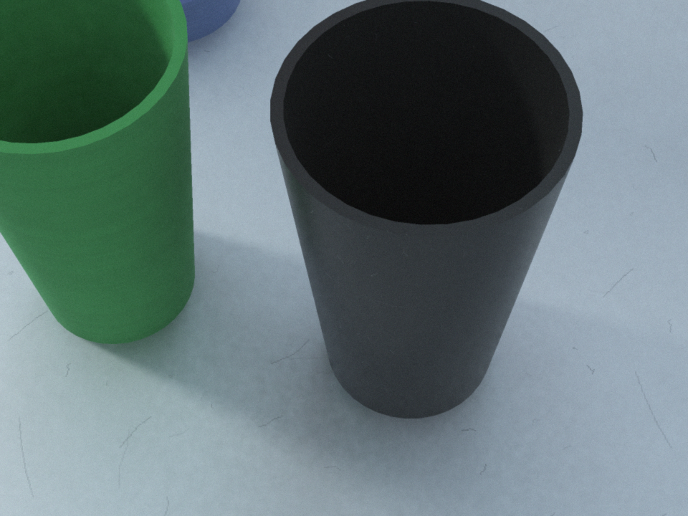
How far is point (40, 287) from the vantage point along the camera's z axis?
35.7cm

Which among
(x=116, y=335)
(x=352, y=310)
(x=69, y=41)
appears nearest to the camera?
(x=352, y=310)

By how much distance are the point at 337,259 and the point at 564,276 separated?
122 mm

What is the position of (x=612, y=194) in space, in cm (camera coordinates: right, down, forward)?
(8.6, -2.0, 40.6)

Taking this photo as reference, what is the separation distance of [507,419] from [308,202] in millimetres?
119

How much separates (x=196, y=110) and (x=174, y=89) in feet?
0.428

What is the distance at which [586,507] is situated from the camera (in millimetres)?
350

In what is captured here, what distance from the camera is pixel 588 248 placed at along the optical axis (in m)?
0.396

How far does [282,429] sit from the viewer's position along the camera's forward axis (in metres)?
0.364

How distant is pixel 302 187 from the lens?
0.896 feet

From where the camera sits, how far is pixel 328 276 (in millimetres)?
303

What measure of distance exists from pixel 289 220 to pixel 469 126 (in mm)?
91

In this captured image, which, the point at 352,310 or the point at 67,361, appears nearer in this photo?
the point at 352,310

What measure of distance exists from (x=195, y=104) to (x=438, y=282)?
17.0 cm

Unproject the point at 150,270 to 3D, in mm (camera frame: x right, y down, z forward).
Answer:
(-53, 3, 348)

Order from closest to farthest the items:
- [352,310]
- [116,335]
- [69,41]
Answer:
[352,310] < [69,41] < [116,335]

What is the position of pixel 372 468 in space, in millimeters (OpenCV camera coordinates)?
(8, 59, 357)

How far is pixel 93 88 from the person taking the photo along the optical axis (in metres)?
0.355

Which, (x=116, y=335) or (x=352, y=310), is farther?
(x=116, y=335)

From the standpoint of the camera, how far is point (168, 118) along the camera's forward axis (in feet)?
0.987

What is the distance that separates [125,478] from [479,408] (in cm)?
10.3

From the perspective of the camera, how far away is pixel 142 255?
338 mm
